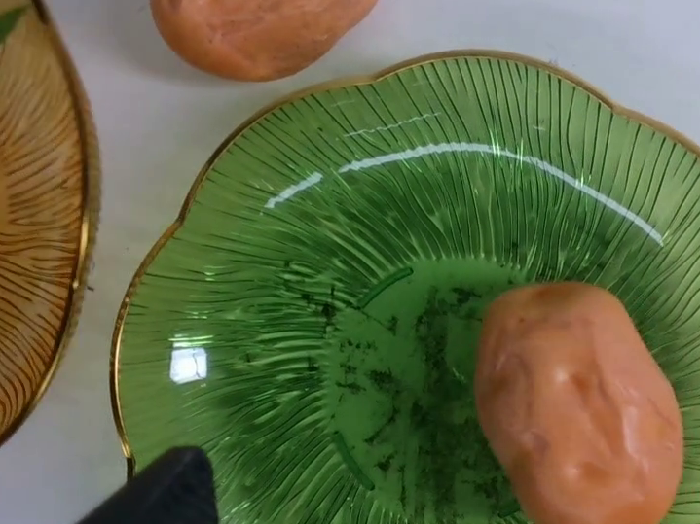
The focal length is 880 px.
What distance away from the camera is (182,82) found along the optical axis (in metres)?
0.381

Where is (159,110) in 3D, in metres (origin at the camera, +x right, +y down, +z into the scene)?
(-0.080, -0.064, 0.383)

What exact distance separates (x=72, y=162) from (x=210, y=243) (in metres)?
0.069

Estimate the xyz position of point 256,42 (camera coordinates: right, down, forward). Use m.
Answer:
(-0.034, -0.080, 0.330)

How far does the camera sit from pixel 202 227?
0.346m

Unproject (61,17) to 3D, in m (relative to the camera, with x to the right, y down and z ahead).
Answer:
(-0.123, -0.105, 0.396)

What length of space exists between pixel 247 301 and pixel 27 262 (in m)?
0.096

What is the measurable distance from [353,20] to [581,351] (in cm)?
15.6

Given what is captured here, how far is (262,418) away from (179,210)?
0.093 metres

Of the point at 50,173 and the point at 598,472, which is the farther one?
the point at 50,173

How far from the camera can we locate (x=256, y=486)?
353mm

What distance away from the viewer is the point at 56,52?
14.49 inches

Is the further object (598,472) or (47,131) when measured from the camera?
(47,131)

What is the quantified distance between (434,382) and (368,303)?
42mm

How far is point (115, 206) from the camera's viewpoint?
1.258 ft

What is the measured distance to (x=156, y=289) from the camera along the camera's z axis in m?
0.345

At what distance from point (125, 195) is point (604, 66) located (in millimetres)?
206

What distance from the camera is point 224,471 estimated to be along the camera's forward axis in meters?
0.349

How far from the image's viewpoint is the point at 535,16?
362 mm

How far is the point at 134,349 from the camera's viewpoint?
342 millimetres

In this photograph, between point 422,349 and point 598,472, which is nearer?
point 598,472
